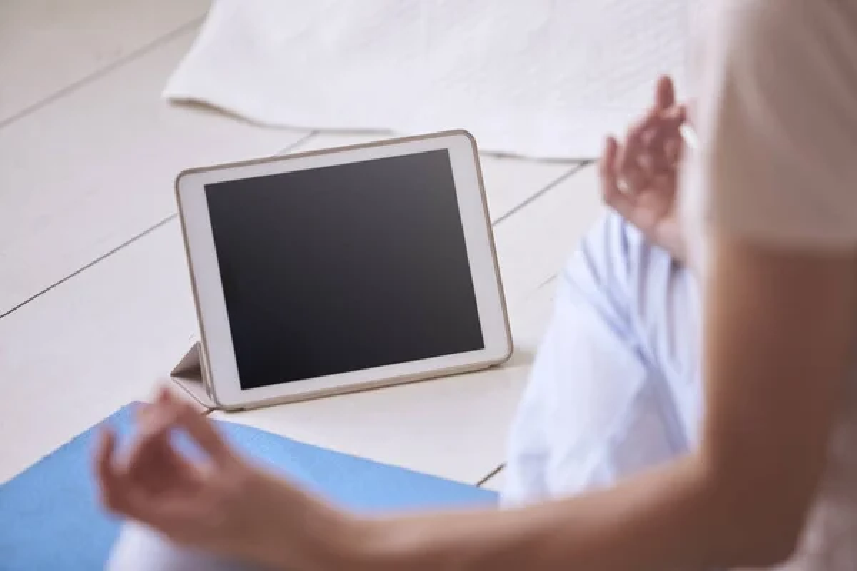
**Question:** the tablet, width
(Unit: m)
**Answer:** 0.24 meters

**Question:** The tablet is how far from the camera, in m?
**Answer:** 1.64 meters

